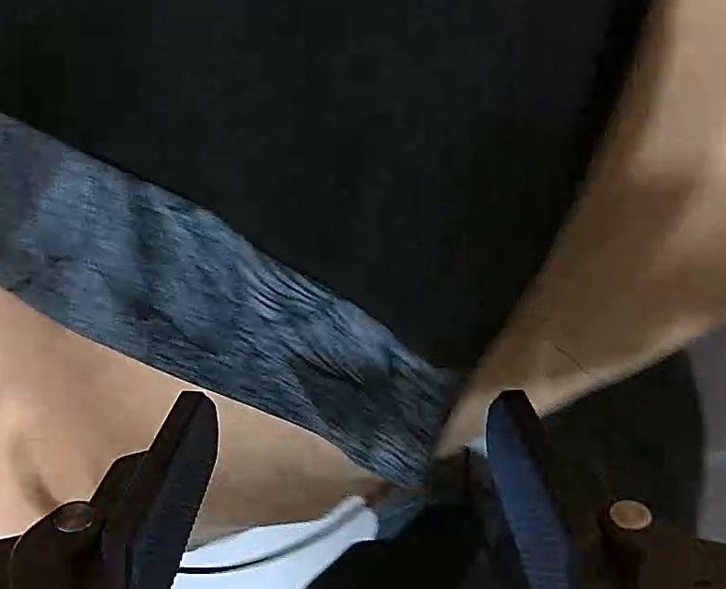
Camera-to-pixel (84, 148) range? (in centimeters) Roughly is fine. It's roughly 15 centimetres from the lens.
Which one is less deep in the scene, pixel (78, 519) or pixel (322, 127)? That would be pixel (78, 519).
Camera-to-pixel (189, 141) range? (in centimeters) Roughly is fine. Around 14 centimetres.
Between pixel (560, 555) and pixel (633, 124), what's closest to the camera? Pixel (560, 555) is the nearer one.
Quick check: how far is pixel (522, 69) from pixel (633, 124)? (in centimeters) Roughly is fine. Around 3 centimetres.
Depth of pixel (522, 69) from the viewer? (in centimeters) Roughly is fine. Close to 11 centimetres.
